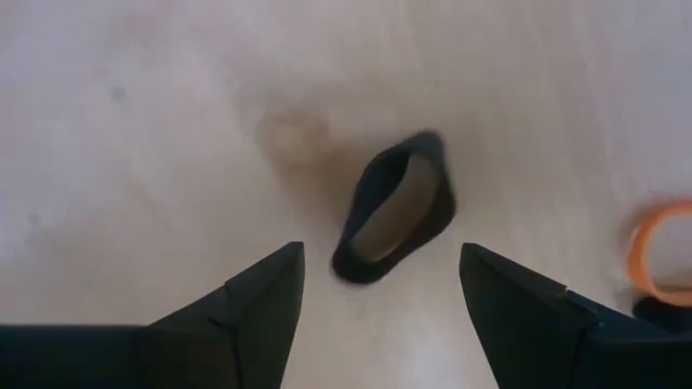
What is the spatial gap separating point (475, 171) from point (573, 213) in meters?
0.039

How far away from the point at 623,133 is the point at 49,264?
21.8 centimetres

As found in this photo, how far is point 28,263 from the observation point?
0.141 metres

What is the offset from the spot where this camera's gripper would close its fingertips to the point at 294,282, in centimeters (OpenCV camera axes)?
(-2.4, 0.3, -1.8)

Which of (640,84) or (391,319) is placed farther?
(391,319)

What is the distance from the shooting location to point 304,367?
153mm

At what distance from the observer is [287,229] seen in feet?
0.428

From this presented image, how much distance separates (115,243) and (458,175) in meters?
0.133

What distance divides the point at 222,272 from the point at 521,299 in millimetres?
108

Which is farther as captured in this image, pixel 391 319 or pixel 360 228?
pixel 391 319

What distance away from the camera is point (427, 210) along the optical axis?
11.3 centimetres

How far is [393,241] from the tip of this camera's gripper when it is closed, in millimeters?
7

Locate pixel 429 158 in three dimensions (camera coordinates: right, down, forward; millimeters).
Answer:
(26, -13, 113)

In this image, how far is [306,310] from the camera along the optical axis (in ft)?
0.467

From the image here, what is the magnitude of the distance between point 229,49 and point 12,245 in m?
0.120

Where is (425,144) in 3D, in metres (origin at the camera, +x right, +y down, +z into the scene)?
(0.025, -0.018, 0.117)

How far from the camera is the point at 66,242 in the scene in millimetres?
137

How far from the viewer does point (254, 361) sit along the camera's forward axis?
0.067m

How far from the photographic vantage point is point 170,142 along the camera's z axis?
0.121 m

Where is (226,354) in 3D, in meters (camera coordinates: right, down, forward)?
(-0.019, 0.025, 0.055)

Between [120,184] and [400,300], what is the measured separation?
114mm

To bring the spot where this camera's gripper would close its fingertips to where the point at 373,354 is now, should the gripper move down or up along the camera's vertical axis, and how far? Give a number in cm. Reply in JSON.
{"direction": "down", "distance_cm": 4.8}

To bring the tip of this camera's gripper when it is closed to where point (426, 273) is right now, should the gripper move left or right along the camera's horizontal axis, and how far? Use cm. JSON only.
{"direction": "right", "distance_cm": 1.9}

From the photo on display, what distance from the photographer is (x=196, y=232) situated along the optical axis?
0.132 m
